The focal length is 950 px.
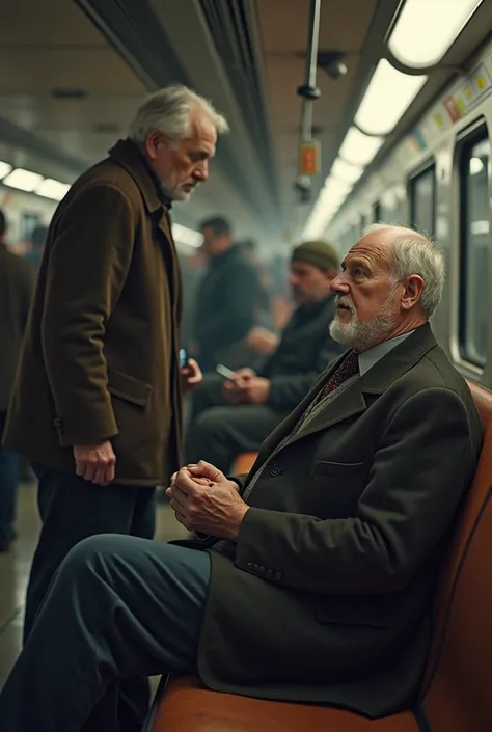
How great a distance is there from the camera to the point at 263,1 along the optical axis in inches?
138

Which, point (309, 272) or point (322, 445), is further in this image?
point (309, 272)

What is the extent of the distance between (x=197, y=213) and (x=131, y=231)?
623 inches

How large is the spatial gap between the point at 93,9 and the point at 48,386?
1641 millimetres

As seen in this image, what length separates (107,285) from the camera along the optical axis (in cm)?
262

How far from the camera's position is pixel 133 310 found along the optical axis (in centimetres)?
276

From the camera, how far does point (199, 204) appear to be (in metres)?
15.7

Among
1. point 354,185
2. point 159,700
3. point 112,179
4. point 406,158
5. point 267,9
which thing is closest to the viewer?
point 159,700

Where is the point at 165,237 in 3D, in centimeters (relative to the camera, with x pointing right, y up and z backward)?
(-25, 39, -288)

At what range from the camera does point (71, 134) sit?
23.0 feet

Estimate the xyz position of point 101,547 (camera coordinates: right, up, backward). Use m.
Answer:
(-0.33, -0.41, -2.15)

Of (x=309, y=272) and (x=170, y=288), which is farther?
(x=309, y=272)

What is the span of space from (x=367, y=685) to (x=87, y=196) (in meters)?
1.49

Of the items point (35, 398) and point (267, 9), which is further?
point (267, 9)

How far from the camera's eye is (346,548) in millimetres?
2006

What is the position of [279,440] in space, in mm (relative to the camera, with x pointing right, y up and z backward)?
(86, -190, -2412)

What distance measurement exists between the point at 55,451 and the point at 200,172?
98cm

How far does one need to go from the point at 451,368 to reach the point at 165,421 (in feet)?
3.32

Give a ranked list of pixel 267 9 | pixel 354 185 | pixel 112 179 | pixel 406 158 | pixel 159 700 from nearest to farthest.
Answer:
pixel 159 700 → pixel 112 179 → pixel 267 9 → pixel 406 158 → pixel 354 185

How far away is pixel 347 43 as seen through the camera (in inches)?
161

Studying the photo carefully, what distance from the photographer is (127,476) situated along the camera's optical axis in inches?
109

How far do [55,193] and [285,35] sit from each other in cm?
618

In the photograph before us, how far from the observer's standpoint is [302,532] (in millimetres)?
2084
